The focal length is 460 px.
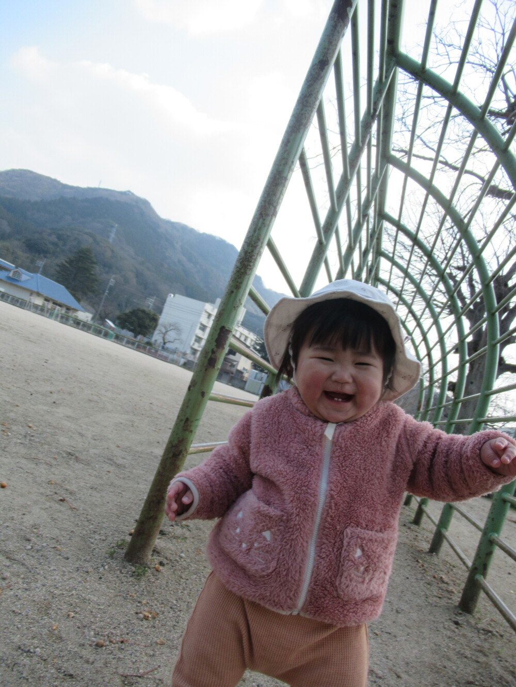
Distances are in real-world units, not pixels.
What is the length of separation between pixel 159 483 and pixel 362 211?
2.54 m

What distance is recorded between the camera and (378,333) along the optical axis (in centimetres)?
119

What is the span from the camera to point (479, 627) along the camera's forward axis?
2.06 m

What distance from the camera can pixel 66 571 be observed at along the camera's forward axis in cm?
147

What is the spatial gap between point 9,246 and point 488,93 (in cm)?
6827

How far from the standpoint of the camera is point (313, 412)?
1.17 m

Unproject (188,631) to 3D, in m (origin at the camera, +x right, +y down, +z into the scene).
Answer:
(-0.17, 0.68, 1.09)

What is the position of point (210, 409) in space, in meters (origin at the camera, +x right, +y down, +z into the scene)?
(-0.81, 1.14, 7.82)

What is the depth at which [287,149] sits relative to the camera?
1.61 m

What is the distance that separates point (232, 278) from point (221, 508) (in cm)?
79

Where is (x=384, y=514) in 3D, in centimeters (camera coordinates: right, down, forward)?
(30, 40, 107)

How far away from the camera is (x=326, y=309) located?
1.23 meters

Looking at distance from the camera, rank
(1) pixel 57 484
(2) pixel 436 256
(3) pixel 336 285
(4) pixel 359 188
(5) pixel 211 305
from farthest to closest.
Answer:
1. (5) pixel 211 305
2. (2) pixel 436 256
3. (4) pixel 359 188
4. (1) pixel 57 484
5. (3) pixel 336 285

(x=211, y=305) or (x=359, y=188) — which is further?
(x=211, y=305)

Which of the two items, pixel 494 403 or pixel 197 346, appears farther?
pixel 197 346

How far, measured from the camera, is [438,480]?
1.07 meters

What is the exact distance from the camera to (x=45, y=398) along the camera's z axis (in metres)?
3.68

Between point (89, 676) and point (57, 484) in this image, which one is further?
point (57, 484)

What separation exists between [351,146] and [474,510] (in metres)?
5.10

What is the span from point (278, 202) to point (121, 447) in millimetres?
2199

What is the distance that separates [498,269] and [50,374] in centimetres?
428

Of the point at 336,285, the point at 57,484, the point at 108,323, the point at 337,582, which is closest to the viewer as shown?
the point at 337,582

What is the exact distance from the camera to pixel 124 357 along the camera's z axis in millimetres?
13039
